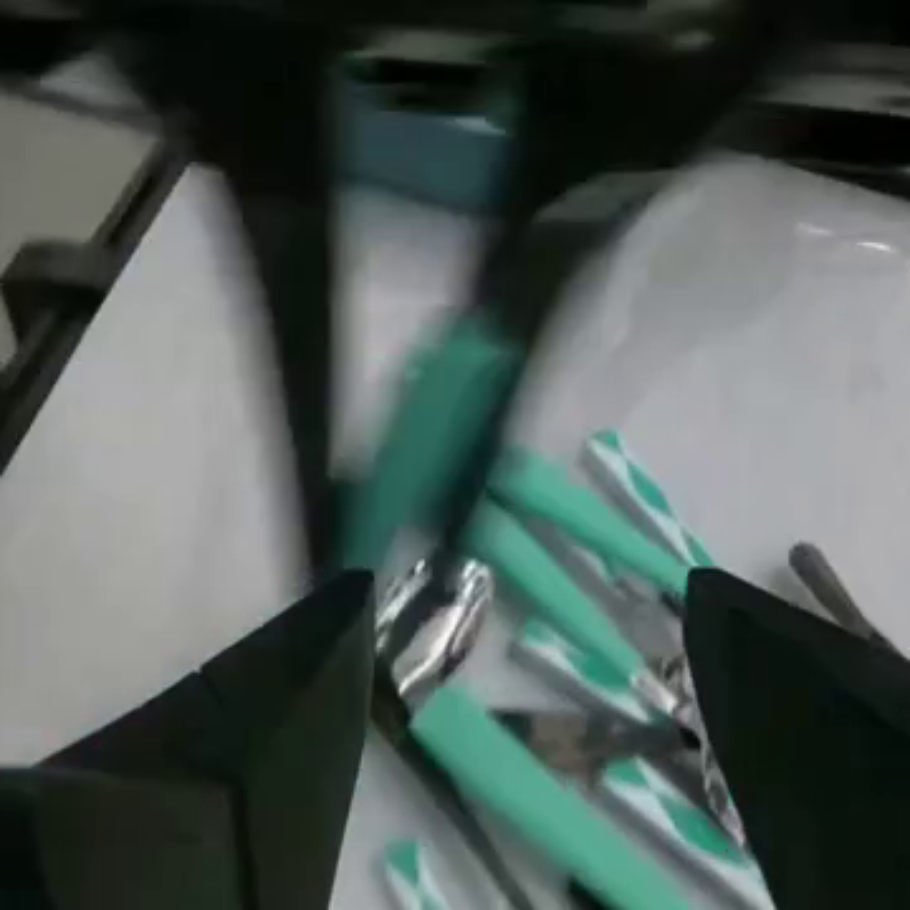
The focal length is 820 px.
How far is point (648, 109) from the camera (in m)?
0.098
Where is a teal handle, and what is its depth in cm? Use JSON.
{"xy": [476, 749], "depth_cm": 23.4}
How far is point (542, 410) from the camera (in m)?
0.349
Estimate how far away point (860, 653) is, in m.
0.078
